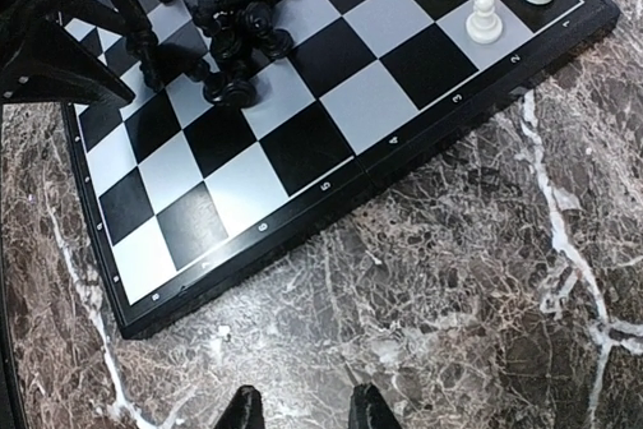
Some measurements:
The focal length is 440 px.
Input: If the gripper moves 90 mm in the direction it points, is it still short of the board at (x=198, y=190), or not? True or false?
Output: True.
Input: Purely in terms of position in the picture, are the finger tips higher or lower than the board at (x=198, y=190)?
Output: Lower.
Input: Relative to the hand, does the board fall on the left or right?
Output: Left.
